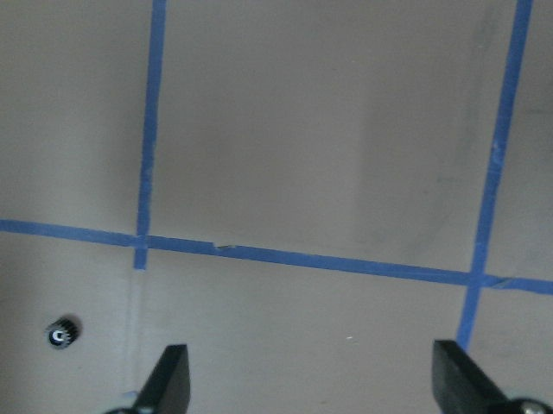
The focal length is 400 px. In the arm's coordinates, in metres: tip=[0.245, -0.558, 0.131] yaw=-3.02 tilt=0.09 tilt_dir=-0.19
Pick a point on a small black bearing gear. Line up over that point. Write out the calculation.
Small black bearing gear: at (62, 332)
Going straight down, the gripper lands at: (310, 274)
Error right in the picture ≈ -0.193 m
Error up in the picture ≈ -0.046 m
Picture right, in the arm's axes = (cos(yaw), sin(yaw)) = (cos(-3.02), sin(-3.02)) = (-0.993, -0.121)
Picture up, in the arm's axes = (-sin(yaw), cos(yaw)) = (0.121, -0.993)
Move = error right × picture right + error up × picture up = -0.193 × (-0.993, -0.121) + (-0.046) × (0.121, -0.993) = (0.186, 0.069) m
Target = tip + move = (0.245, -0.558) + (0.186, 0.069) = (0.431, -0.489) m
Distance to move = √(0.186² + 0.069²) = 0.198 m
Lined up already (within 0.02 m)? 0.198 ≥ 0.02, so no
